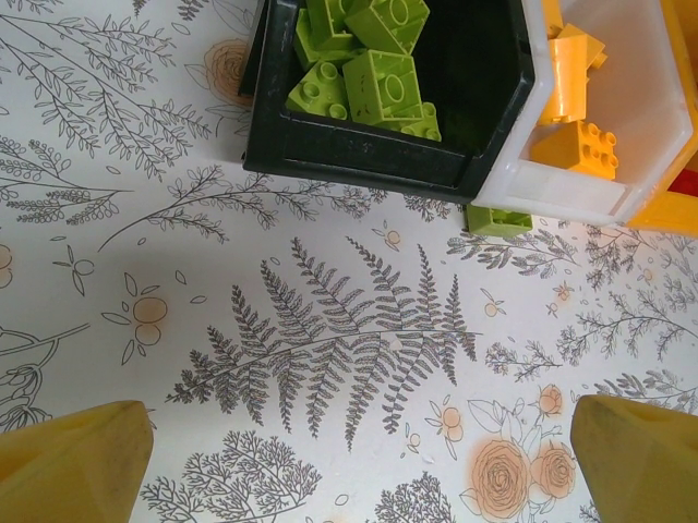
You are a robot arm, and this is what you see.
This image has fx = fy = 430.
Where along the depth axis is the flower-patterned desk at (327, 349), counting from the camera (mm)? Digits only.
203
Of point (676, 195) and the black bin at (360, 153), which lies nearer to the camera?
black bin at (360, 153)
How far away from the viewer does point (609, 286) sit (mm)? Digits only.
298
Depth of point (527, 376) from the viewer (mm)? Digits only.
248
